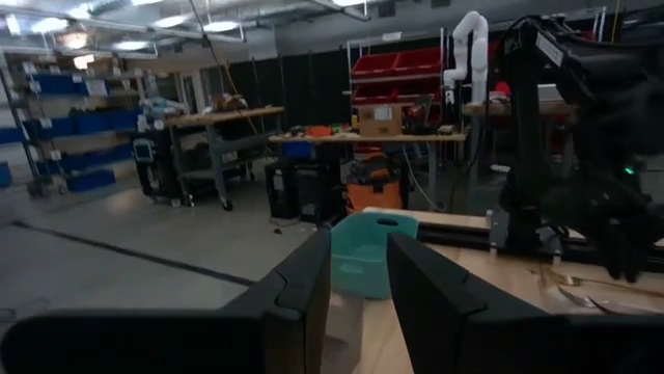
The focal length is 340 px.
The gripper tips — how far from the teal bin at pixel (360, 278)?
About 448mm.

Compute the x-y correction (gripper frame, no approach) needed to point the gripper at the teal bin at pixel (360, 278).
Right by 31mm / down by 262mm.

